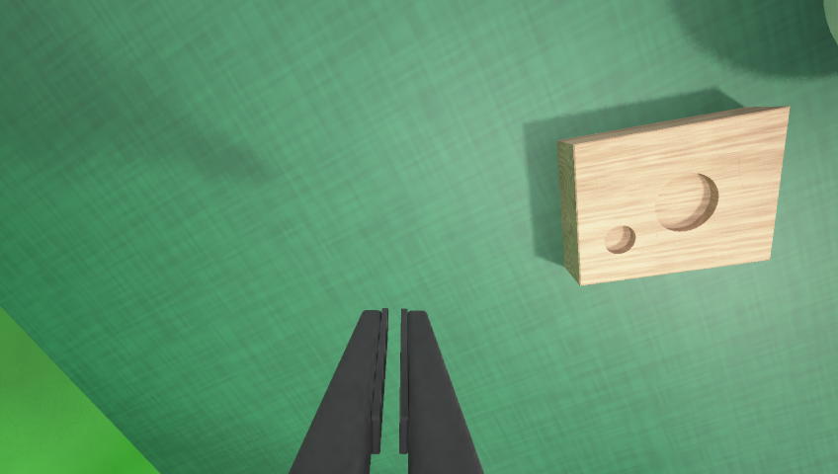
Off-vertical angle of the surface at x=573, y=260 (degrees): 0
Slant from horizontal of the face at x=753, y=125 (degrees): 0
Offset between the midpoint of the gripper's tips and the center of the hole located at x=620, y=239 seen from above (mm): 93
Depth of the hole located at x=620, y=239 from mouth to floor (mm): 5
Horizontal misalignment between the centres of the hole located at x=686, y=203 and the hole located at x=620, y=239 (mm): 30
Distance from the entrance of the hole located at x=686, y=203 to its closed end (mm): 5
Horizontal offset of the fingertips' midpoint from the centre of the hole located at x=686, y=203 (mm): 119
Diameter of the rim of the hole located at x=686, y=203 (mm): 26
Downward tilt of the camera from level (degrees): 71
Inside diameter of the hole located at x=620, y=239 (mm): 13
